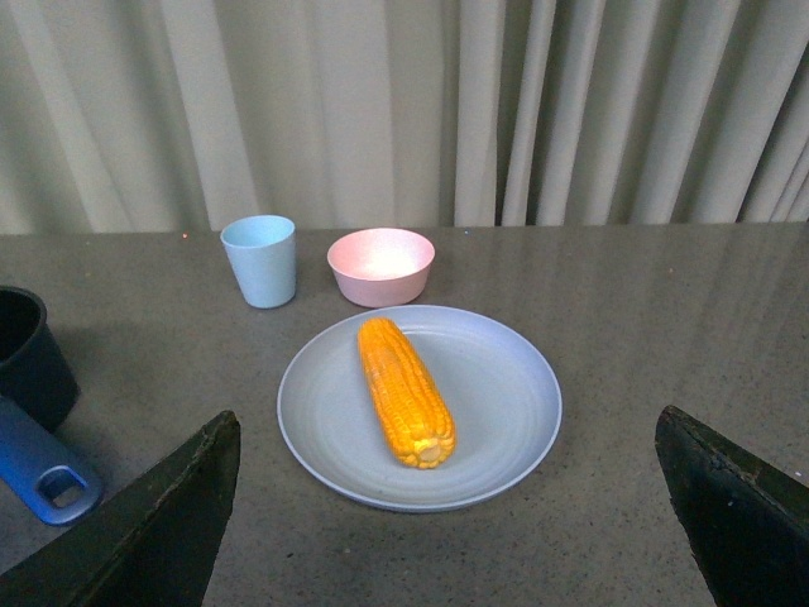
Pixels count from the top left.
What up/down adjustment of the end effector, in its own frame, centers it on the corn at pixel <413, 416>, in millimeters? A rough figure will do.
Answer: Shift 171mm down.
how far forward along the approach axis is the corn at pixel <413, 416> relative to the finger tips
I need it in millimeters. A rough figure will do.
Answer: Approx. 191mm.
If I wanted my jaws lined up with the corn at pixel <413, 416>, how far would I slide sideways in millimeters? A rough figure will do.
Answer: About 2mm to the left.
